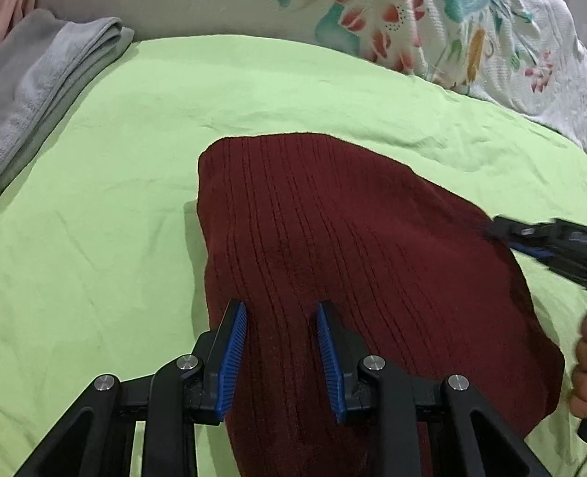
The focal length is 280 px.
<question>What's the z-distance of the green bed sheet seen at (x=104, y=203) from the camera? A rough figure will do.</question>
<answer>199 mm, roughly.</answer>
<question>What's the z-distance of the floral pillow seen at (x=380, y=5) from the camera? A rough figure will do.</question>
<answer>326 mm, roughly.</answer>
<question>What's the z-distance of the dark red ribbed sweater seen at (x=334, y=258) from the camera? A rough figure will do.</question>
<answer>132 mm, roughly.</answer>
<question>What's the z-distance of the spot at (x=72, y=376) from the camera? A rough figure will do.</question>
<answer>123 mm, roughly.</answer>
<question>What's the z-distance of the spot at (x=350, y=124) from the camera? A rough figure will do.</question>
<answer>310 mm, roughly.</answer>
<question>What's the z-distance of the spot at (x=155, y=141) from the camera? A rough figure will do.</question>
<answer>244 mm, roughly.</answer>
<question>Depth of the spot at (x=247, y=152) from the viewer? A rough figure will do.</question>
<answer>The spot at (x=247, y=152) sits about 171 mm away.</answer>
<question>Measure the floral pillow seen at (x=380, y=5) to the spot at (x=120, y=167), straight line. A rough figure will do.</question>
<answer>Looks like 450 mm.</answer>
